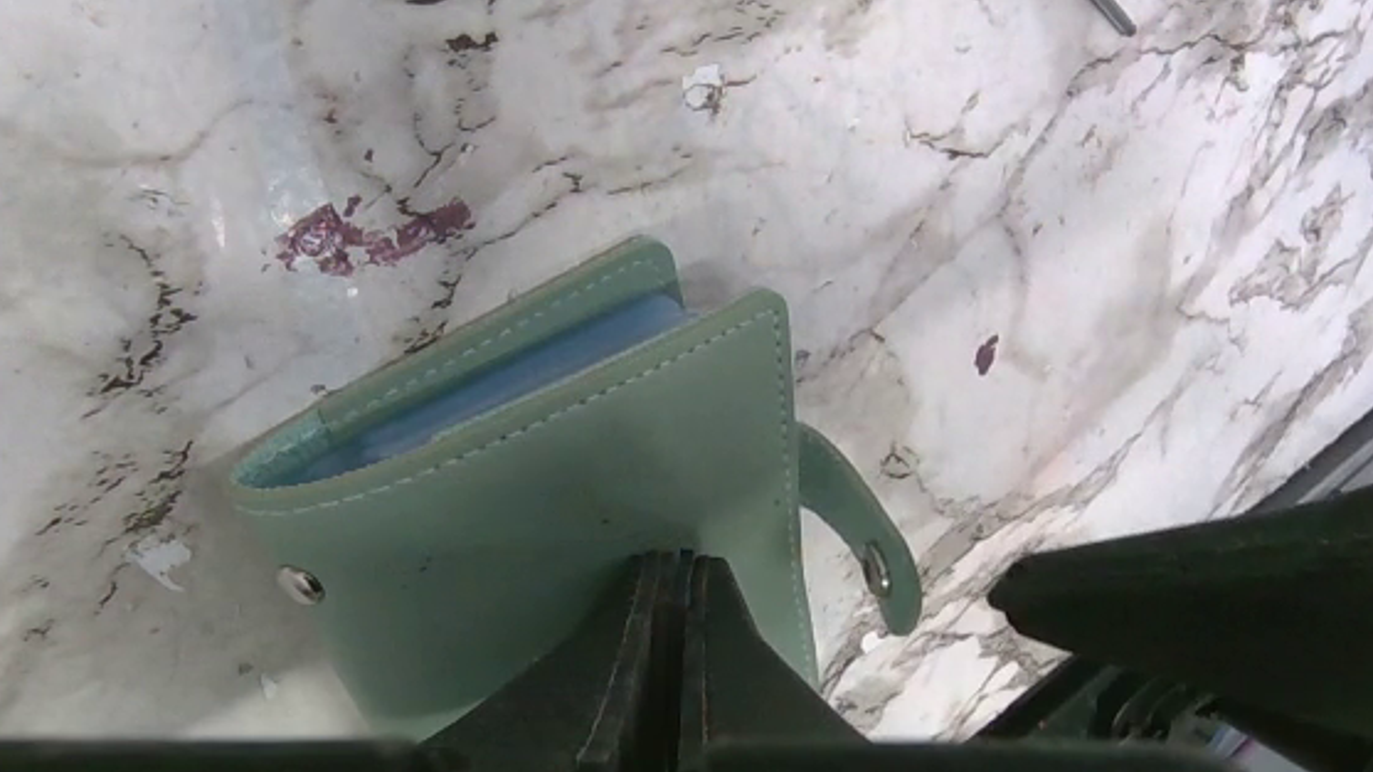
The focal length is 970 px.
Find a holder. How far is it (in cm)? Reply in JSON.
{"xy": [541, 494], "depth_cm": 13.1}
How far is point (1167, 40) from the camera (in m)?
0.22
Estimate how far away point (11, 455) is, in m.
0.11
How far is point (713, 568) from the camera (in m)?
0.13
